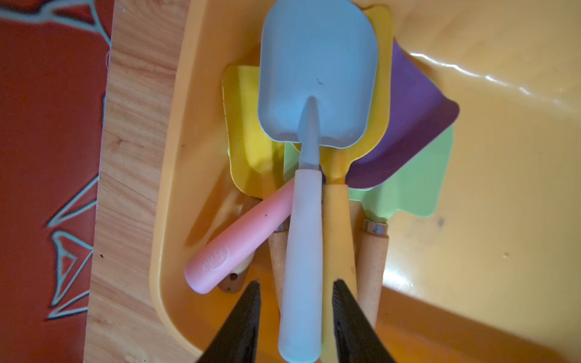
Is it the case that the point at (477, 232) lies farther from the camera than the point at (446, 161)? yes
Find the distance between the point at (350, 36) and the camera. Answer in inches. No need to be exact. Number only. 5
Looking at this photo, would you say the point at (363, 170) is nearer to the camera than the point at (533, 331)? yes
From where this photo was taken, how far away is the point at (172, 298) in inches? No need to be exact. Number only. 5
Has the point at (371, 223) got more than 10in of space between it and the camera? no
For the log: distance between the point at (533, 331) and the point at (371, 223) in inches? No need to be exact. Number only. 7
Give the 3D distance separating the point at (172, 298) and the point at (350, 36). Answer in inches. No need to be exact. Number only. 8
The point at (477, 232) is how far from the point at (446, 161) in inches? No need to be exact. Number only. 3
